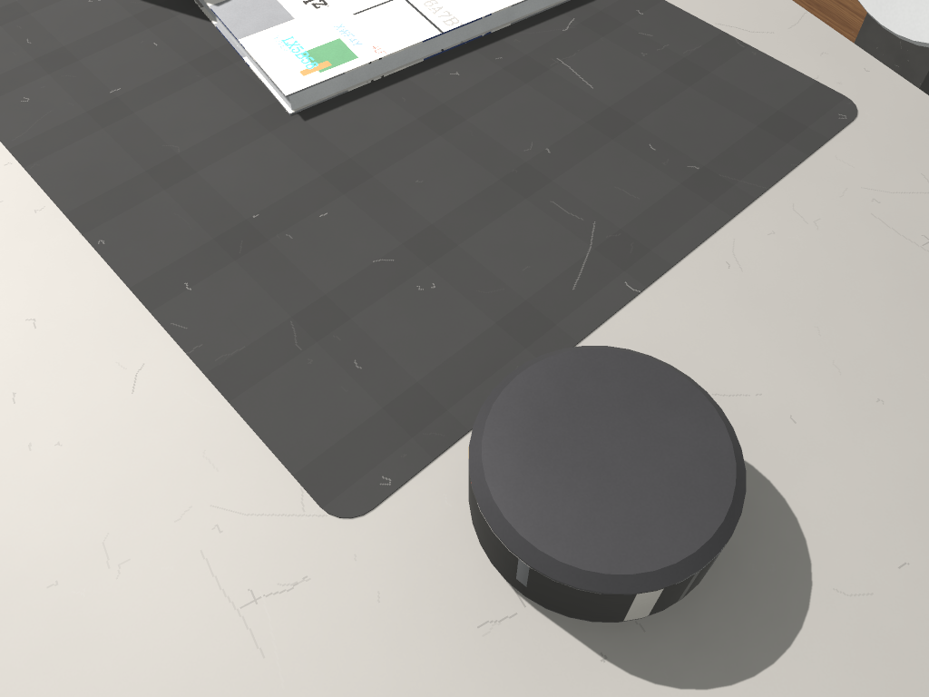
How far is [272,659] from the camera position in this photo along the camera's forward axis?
24.6 cm

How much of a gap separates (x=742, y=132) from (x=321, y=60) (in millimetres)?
206

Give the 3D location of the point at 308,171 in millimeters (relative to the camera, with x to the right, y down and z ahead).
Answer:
(-71, -81, 370)

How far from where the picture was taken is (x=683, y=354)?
310 mm

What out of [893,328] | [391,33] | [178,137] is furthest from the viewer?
[391,33]

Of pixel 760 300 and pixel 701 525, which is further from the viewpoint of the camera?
pixel 760 300

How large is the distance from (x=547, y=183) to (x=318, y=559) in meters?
0.193

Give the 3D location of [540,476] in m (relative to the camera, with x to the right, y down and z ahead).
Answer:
(0.023, 0.038, 0.242)

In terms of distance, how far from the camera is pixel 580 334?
0.315m

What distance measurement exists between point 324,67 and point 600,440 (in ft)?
0.809

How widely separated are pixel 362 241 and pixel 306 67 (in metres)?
0.110

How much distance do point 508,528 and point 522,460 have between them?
0.072 ft

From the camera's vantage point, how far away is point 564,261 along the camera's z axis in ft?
1.104

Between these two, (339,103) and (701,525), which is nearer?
(701,525)

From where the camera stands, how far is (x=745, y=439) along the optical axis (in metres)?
0.288

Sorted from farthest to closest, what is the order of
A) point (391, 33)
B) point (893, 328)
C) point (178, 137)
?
point (391, 33) → point (178, 137) → point (893, 328)

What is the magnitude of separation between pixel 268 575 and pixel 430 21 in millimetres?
291

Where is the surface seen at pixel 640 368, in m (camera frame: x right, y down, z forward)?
(0.057, 0.006, 0.264)

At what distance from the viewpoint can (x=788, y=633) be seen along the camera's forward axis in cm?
24.9

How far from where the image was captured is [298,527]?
0.888 feet

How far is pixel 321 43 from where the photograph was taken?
40.7 centimetres

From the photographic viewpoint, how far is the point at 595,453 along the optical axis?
24.6 centimetres
